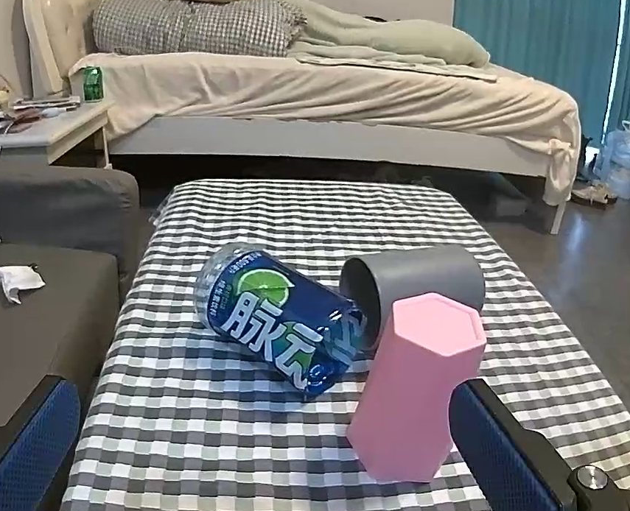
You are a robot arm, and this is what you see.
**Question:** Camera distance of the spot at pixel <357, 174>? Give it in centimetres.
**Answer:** 189.9

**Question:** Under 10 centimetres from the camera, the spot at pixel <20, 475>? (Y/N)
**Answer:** Y.

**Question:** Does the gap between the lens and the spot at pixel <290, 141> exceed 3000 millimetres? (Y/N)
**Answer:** N.

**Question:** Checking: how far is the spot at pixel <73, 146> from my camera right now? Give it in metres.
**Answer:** 1.114

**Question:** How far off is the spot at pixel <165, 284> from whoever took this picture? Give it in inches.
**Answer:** 15.3

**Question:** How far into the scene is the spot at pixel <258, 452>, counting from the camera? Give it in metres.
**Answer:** 0.248

